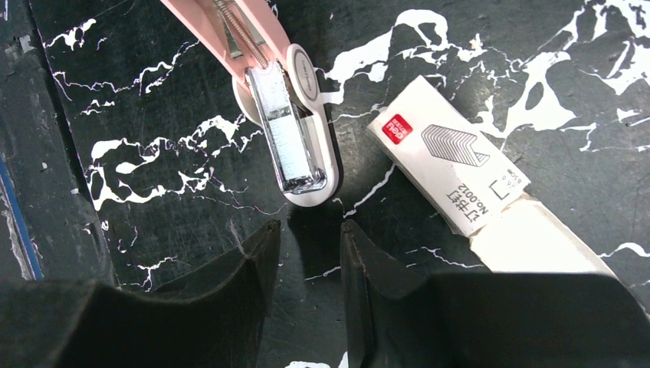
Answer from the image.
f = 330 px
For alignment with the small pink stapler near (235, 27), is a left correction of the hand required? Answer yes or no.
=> yes
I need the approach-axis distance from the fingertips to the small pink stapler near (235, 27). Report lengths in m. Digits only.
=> 0.035
